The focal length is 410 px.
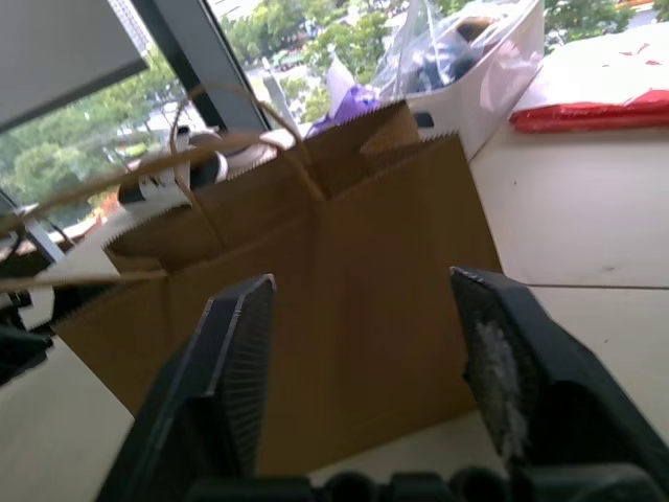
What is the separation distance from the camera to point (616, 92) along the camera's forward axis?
0.366 metres

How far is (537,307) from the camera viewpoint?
73 mm

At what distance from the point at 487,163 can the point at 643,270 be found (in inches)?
7.56

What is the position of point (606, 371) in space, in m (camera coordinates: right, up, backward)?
(0.043, -0.019, -0.064)

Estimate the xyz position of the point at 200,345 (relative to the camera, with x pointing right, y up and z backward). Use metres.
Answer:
(-0.022, -0.016, -0.069)

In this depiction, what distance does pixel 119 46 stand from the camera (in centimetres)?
93.0

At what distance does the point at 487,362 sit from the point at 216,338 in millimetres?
50

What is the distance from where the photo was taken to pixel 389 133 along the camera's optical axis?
0.690 ft

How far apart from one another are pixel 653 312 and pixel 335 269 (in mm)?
189

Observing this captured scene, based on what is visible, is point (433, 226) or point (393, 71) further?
point (393, 71)

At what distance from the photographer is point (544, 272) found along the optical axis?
11.10 inches

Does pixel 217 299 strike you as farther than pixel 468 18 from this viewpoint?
No

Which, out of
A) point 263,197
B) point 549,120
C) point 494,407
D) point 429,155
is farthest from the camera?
point 549,120

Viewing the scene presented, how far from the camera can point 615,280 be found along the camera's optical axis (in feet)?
0.838

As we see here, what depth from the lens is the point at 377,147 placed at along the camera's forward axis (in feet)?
0.652

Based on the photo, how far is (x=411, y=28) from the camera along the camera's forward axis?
43.3 cm

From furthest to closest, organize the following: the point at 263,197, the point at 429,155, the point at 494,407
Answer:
the point at 263,197
the point at 429,155
the point at 494,407

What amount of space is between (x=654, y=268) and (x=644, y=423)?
24.5 cm

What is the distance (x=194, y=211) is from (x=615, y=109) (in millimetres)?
358

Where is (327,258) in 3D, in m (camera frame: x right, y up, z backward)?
(-0.001, -0.003, -0.181)

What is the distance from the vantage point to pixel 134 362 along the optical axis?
202 mm

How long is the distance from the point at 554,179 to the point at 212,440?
369mm

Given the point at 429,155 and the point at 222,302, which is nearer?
the point at 222,302
